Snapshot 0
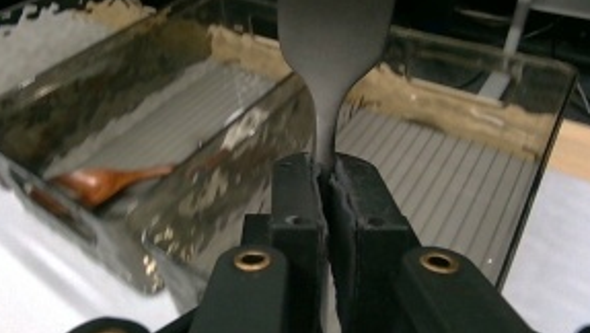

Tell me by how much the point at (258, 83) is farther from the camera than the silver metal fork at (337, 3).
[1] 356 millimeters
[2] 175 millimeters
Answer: 1
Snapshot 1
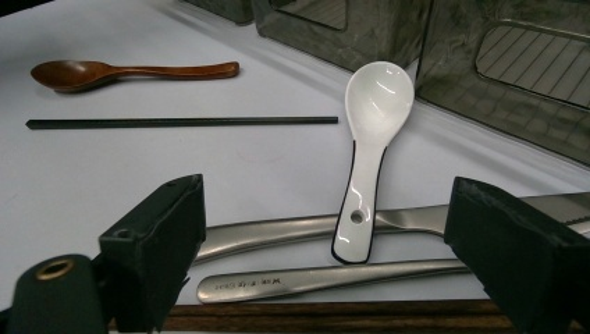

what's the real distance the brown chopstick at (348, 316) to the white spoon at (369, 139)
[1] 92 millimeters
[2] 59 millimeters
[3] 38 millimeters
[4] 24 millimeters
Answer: 1
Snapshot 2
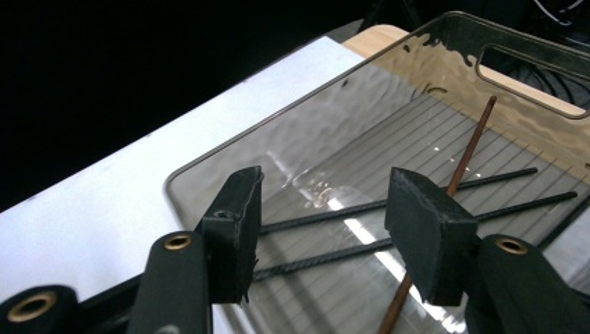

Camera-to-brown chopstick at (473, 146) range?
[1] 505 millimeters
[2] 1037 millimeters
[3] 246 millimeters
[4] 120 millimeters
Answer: 3
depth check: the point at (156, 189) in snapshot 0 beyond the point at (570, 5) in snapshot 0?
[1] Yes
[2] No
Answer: 2
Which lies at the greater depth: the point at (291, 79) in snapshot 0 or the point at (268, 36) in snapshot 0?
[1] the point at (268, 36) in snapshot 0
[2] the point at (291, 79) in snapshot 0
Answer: 1
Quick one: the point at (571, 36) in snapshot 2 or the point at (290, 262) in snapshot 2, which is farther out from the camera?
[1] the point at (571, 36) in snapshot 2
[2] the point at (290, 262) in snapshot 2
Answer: 1
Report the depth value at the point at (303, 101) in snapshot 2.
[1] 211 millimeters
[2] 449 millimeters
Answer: 1
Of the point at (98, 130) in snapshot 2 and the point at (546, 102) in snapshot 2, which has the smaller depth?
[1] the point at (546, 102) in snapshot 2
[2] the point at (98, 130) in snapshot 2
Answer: 1
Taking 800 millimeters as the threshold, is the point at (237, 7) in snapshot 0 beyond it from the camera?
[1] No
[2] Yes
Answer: 1
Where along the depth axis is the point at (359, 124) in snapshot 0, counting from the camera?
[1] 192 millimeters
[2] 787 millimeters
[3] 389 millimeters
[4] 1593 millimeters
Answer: 3
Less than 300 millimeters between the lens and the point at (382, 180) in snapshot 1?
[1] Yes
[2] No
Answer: 1
